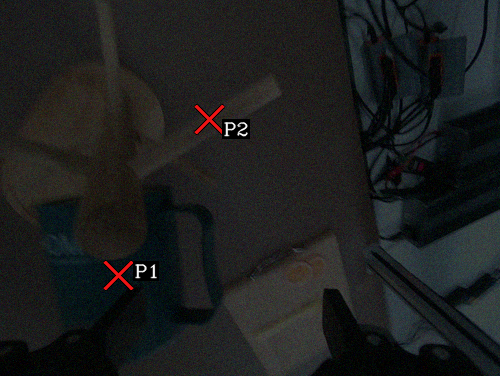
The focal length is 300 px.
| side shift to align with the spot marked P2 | left by 8 millimetres |
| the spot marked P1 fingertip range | 65 millimetres |
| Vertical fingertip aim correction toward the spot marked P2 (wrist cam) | up |
